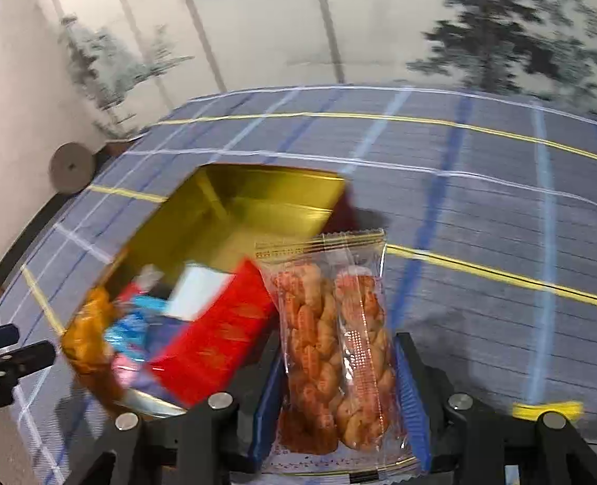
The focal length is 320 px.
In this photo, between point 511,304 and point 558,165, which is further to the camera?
point 558,165

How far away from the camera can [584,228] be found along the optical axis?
0.191m

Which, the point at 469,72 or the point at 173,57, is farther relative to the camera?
the point at 173,57

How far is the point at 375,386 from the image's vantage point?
0.308 feet

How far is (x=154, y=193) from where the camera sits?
0.422 metres

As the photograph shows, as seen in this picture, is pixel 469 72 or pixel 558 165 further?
pixel 469 72

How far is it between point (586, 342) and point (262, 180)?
0.296 meters

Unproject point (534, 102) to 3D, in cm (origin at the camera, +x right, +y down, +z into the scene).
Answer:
(33.5, -21.2, 34.4)

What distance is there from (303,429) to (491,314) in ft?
0.501

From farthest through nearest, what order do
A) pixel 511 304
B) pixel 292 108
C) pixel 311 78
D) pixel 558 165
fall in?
pixel 311 78 → pixel 292 108 → pixel 558 165 → pixel 511 304

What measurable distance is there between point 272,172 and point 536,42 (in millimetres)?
826

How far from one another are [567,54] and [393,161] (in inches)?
29.94

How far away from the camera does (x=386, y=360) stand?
0.099 m

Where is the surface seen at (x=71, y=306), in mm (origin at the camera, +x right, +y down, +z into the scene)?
(-278, 73, 313)

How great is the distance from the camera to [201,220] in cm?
33.3

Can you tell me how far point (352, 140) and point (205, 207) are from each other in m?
0.186

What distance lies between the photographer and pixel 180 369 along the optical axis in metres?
0.163

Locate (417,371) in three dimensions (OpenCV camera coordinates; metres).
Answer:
(0.034, 0.037, 0.083)

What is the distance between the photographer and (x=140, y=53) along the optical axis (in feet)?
4.095

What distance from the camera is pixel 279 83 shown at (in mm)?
1094

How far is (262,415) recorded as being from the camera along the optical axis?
73 millimetres

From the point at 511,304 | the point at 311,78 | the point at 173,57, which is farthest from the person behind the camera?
the point at 173,57

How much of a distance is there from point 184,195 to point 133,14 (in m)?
1.432
